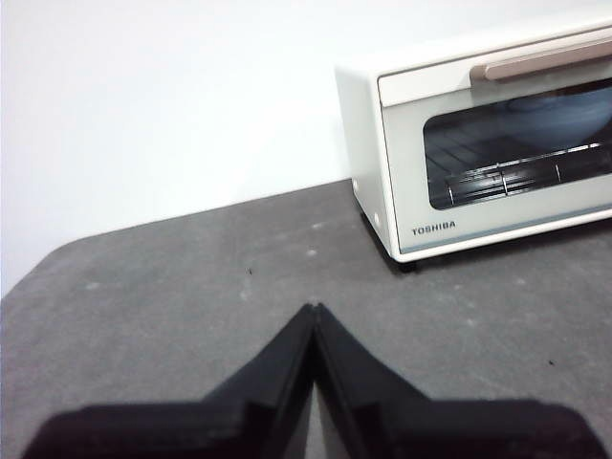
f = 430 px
How much reach is still needed along the approach axis to get level with the handle seen at [528, 64] in centimetres? Leave out the unit. 24.6
Align with the handle seen at [528, 64]: left or right? right
For the tool to point directly at the handle seen at [528, 64], does it move up or down in the camera picture? up
